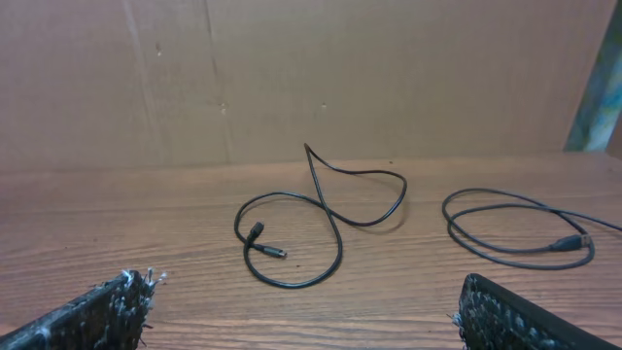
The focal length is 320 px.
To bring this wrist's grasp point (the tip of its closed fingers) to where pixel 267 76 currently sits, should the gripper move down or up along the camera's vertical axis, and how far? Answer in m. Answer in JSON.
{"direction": "up", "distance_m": 0.211}

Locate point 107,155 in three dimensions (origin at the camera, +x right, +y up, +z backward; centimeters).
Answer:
(-41.4, 3.8, -64.6)

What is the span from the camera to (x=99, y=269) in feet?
1.240

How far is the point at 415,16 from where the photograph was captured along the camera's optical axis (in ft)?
1.721

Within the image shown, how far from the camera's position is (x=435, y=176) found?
0.549m

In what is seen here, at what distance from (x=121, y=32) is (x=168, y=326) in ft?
1.659

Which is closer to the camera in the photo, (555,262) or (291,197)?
(555,262)

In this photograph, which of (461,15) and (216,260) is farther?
(461,15)

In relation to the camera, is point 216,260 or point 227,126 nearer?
point 216,260

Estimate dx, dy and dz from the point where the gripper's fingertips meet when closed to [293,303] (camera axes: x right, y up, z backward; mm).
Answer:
(-14, -97, -223)

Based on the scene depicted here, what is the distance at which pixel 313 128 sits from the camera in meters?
0.611

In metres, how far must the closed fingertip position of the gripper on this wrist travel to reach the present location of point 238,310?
0.251

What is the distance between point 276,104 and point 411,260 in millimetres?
371

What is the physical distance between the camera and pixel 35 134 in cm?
63.2

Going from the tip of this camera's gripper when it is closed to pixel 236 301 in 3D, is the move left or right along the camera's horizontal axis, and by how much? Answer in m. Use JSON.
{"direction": "left", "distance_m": 0.073}

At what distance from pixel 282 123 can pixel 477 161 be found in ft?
1.239

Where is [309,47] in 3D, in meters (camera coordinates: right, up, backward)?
(0.003, 0.221, -0.551)

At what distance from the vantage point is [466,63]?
553 mm

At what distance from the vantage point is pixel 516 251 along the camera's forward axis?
0.366m

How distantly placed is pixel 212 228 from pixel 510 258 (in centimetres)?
37.7

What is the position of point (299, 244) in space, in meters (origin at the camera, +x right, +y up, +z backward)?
(-0.011, -0.090, -0.401)

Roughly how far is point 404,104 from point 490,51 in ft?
0.545

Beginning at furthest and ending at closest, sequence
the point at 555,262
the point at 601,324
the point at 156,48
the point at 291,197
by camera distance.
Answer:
the point at 156,48, the point at 291,197, the point at 555,262, the point at 601,324

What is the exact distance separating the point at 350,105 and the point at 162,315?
1.465 ft

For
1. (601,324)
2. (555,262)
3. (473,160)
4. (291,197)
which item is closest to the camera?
(601,324)

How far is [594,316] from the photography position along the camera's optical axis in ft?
0.938

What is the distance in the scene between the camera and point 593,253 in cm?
35.5
